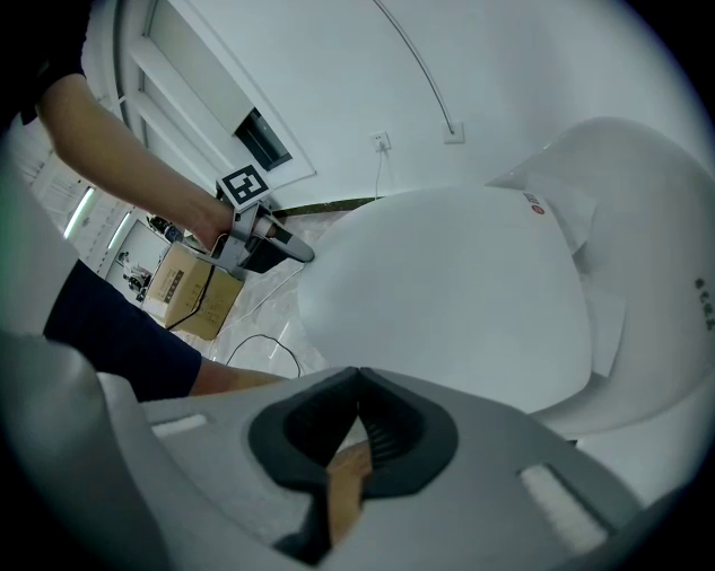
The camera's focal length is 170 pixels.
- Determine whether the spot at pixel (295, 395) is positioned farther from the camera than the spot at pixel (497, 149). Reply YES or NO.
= NO
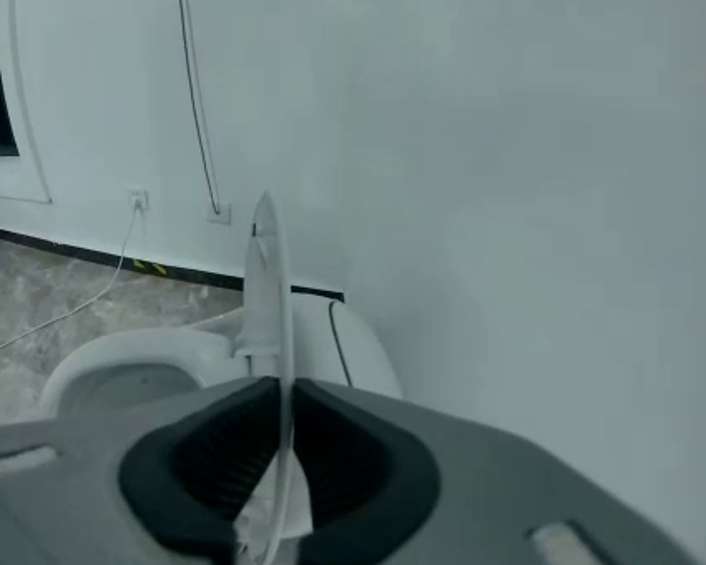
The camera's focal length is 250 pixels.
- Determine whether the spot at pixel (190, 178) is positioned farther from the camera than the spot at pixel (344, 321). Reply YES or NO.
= YES
